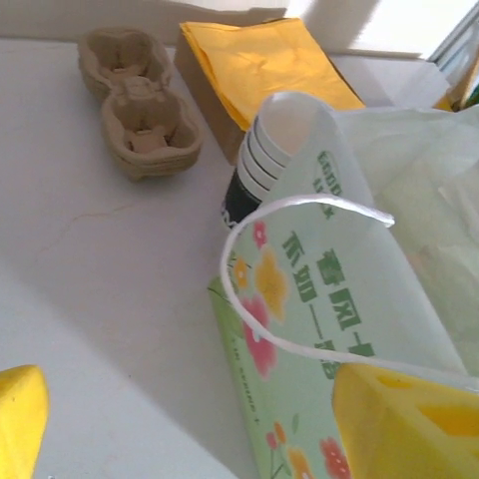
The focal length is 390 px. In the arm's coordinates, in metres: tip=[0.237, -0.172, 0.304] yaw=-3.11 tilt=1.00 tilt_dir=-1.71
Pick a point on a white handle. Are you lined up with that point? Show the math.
White handle: pixel (474, 384)
Spot straight below the gripper: (107, 445)
Error right in the image ≈ 0.112 m
Error up in the image ≈ 0.007 m
Image right, in the arm's axes = (cos(yaw), sin(yaw)) = (cos(-3.11), sin(-3.11)) = (-1.000, -0.032)
Image up, in the arm's axes = (-sin(yaw), cos(yaw)) = (0.032, -1.000)
Move = error right × image right + error up × image up = 0.112 × (-1.000, -0.032) + 0.007 × (0.032, -1.000) = (-0.112, -0.011) m
Goal = tip + move = (0.237, -0.172) + (-0.112, -0.011) = (0.125, -0.183) m
Distance to move = √((-0.112)² + (-0.011)²) = 0.113 m
Lined up (within 0.02 m)? 0.113 ≥ 0.02, so no
